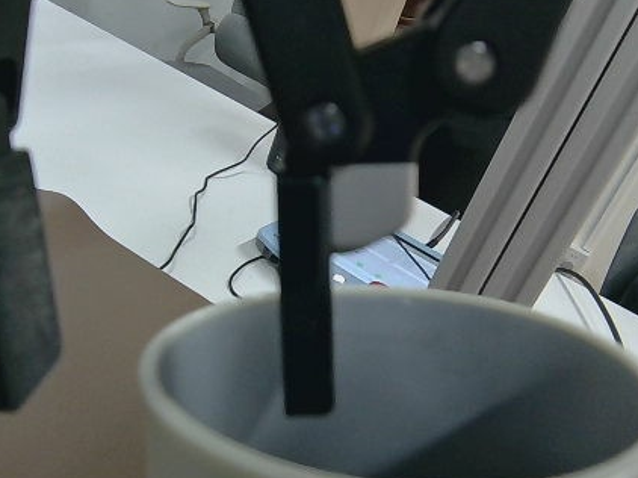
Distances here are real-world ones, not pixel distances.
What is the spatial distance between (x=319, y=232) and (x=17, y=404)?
5.9 cm

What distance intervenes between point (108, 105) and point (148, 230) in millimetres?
366

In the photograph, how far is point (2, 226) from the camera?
0.108 metres

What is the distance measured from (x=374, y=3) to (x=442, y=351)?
989 millimetres

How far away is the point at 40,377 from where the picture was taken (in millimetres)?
123

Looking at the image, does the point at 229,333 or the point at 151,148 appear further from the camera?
the point at 151,148

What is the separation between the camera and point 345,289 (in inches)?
6.24

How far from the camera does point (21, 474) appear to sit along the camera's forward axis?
0.377 meters

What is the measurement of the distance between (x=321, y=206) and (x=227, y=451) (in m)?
0.038

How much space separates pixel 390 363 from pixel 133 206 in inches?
29.56

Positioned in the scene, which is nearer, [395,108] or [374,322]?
[395,108]

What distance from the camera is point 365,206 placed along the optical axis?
10.8 cm

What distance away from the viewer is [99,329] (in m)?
0.497

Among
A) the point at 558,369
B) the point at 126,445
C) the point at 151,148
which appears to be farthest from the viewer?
the point at 151,148

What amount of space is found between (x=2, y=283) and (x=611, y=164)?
339mm

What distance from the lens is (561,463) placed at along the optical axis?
5.50 inches

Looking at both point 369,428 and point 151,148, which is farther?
point 151,148

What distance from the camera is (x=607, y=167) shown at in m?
0.376

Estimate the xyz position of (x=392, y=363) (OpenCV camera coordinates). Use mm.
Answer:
(17, 29, 160)

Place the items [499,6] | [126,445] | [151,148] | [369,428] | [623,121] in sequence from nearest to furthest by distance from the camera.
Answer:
1. [499,6]
2. [369,428]
3. [623,121]
4. [126,445]
5. [151,148]

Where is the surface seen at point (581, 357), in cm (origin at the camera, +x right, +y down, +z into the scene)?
(5.2, 2.3, 13.8)

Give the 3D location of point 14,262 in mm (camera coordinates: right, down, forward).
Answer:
(-49, 4, 112)

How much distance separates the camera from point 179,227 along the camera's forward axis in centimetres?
86.0
